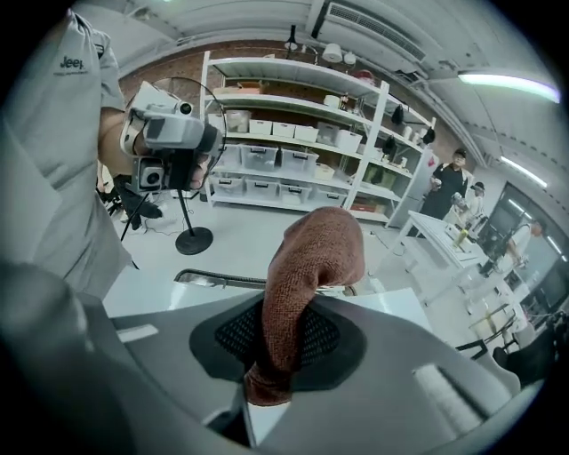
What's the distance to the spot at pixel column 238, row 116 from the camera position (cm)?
119.1 centimetres
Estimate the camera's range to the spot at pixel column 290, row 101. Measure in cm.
111.0 centimetres
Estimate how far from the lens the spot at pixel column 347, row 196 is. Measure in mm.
1846 millimetres
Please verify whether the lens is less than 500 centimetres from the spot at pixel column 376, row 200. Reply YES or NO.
YES
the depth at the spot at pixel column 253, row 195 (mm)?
1829 millimetres
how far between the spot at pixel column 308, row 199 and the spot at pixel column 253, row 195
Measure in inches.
31.4 inches
